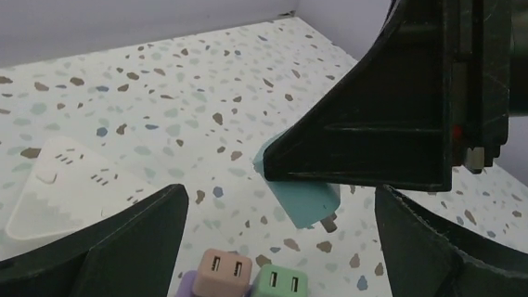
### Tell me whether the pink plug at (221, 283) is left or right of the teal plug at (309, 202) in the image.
left

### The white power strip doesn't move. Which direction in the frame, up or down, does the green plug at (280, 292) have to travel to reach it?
up

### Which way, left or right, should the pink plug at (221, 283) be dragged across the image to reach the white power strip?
left

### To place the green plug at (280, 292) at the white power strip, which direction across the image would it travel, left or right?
left

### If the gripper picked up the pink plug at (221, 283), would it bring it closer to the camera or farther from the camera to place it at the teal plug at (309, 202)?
closer

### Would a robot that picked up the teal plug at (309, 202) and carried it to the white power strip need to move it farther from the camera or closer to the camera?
farther

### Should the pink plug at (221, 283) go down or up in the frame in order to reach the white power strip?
up

